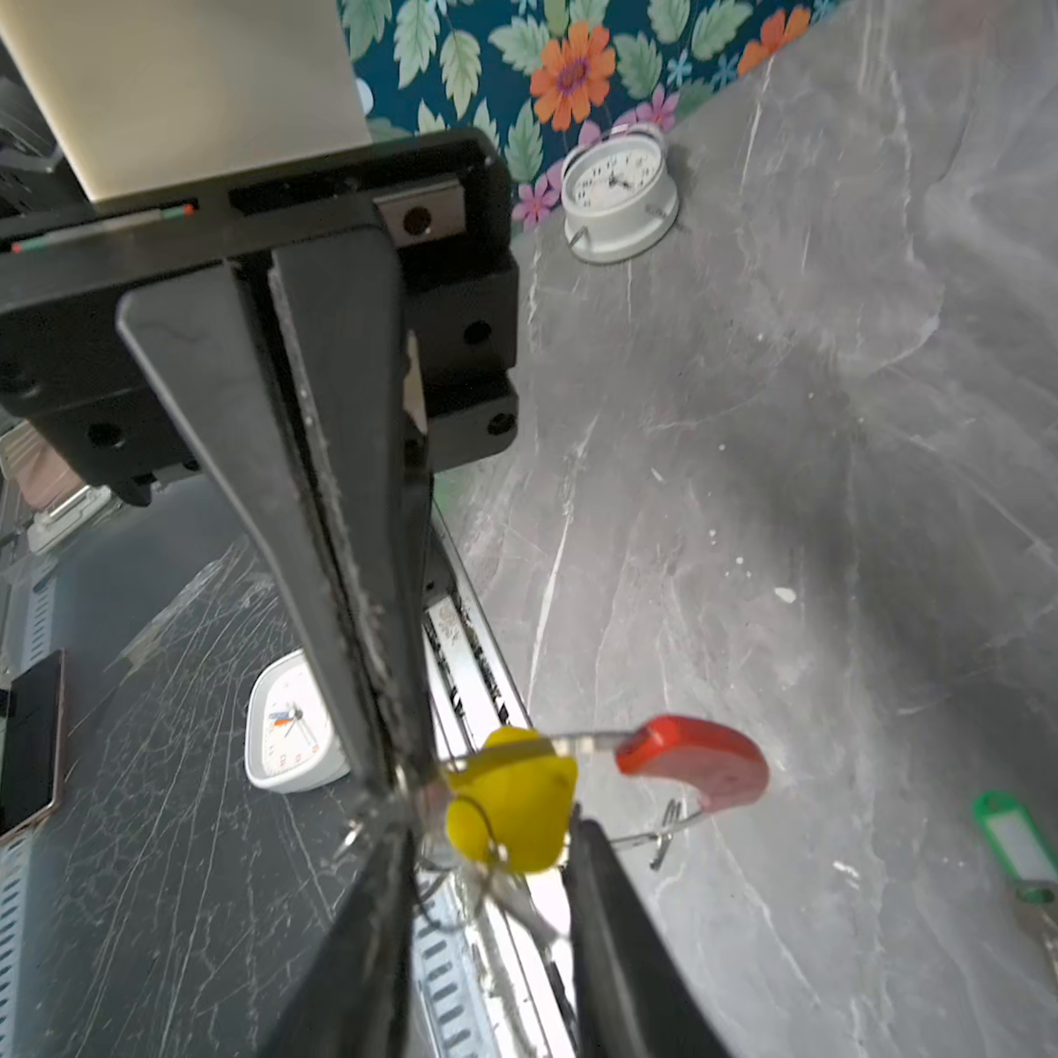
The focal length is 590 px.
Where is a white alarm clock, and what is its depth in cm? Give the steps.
Position in the image: (616, 182)
Opposite edges: (603, 141), (632, 255)
Size in pixels = √((632 − 603)² + (255 − 141)²) = 118 px
True size ≈ 12.2 cm
Distance from the camera = focal length × true size / size in pixels = 590 × 12.2 / 118 = 61.0 cm
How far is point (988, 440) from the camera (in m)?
0.39
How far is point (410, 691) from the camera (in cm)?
8.6
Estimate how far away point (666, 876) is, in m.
0.34
